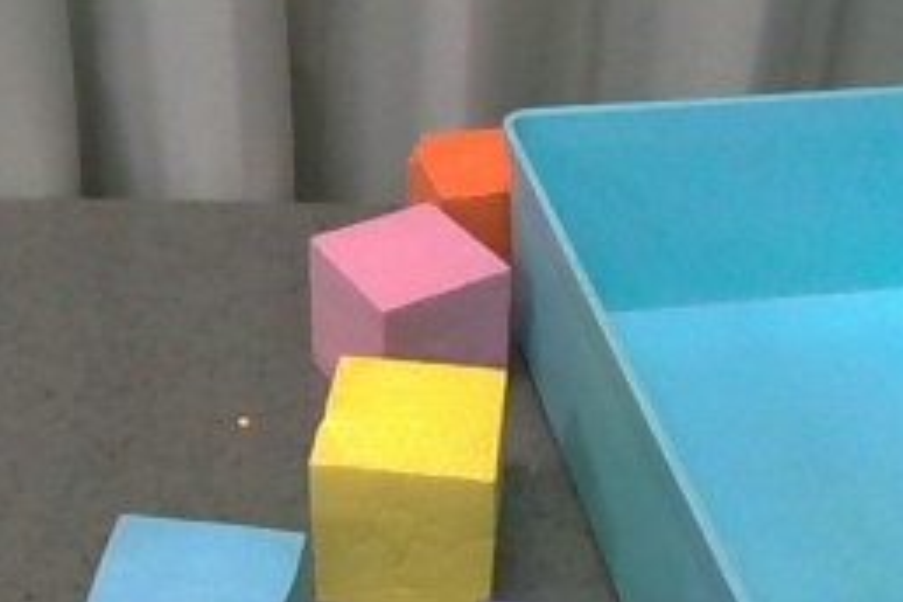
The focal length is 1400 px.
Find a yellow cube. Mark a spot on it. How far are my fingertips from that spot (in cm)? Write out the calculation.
Where the fingertips would meet: at (464, 543), depth: about 10.0 cm
Yellow cube: at (404, 467), depth: about 44.5 cm
Forward = object depth - fingertip depth = 44.5 - 10.0 = 34.5 cm
Right of the fingertips: about 0.8 cm
Down from the fingertips: about 5.3 cm
Total distance = sqrt(forward^2 + right^2 + down^2) = sqrt(34.5^2 + 0.8^2 + 5.3^2) = 34.9 cm
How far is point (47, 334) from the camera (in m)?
0.620
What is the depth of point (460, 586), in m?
0.466
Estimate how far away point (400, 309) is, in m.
0.524
